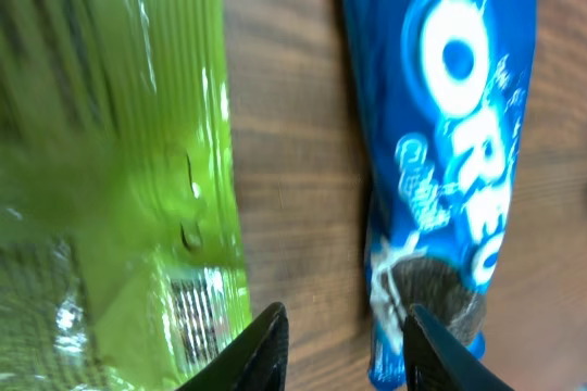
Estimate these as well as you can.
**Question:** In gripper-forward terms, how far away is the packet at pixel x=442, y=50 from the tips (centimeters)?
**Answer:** 4.2

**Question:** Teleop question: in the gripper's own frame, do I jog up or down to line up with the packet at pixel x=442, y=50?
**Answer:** up

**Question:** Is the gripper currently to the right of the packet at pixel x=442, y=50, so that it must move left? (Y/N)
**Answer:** N

